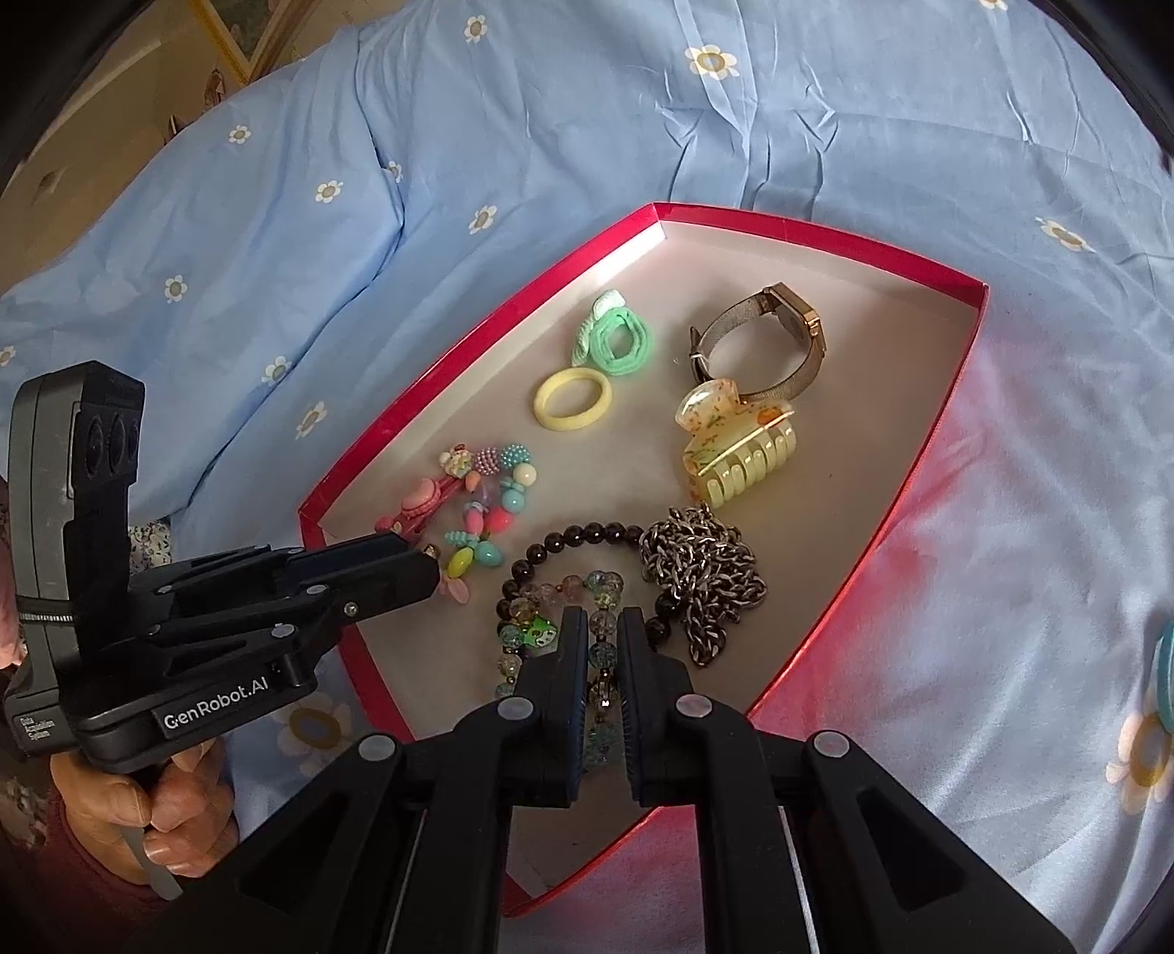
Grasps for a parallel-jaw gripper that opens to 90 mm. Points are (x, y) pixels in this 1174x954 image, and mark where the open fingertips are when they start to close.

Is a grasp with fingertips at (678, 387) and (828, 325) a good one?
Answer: Yes

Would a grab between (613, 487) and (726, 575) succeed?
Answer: No

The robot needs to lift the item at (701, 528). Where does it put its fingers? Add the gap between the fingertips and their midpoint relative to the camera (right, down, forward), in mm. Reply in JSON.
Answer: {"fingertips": [[646, 415], [855, 473]], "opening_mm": 82, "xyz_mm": [51, -22, 150]}

